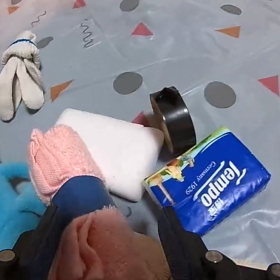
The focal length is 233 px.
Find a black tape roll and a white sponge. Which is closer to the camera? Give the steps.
Black tape roll: at (174, 120), depth ≈ 14.4 cm
White sponge: at (116, 150), depth ≈ 16.7 cm
Depths: 14.4 < 16.7
Closer to the camera: black tape roll
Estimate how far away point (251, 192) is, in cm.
12.5
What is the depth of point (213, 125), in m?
0.183
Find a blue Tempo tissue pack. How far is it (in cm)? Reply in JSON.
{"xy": [210, 180], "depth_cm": 13.5}
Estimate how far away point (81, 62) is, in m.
0.265
